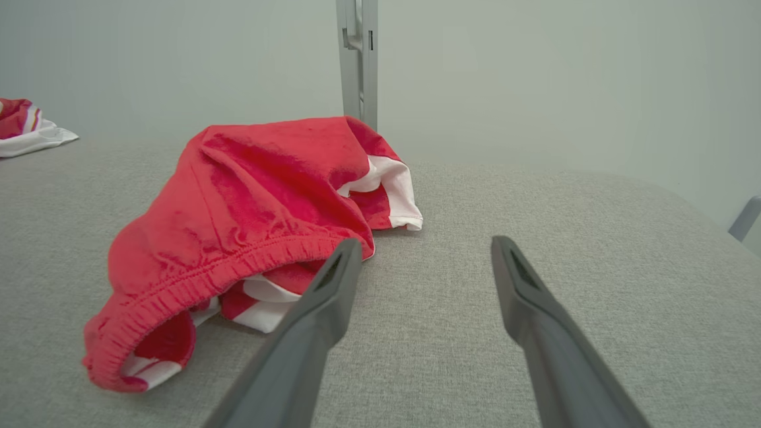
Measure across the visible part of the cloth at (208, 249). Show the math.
Real size ≈ 23.5 cm
Endpoints: (84, 335), (377, 134)
Size in pixels = √((377 - 84)² + (335 - 134)²) = 355 px
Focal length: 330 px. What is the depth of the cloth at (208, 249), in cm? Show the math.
Depth = focal length · real size / size in pixels = 330 · 23.5 / 355 = 21.8 cm
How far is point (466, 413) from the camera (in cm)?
17.9
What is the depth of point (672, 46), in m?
0.619
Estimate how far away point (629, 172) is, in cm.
76.3
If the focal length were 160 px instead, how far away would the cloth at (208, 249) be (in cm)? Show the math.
Depth = focal length · real size / size in pixels = 160 · 23.5 / 355 = 10.6 cm
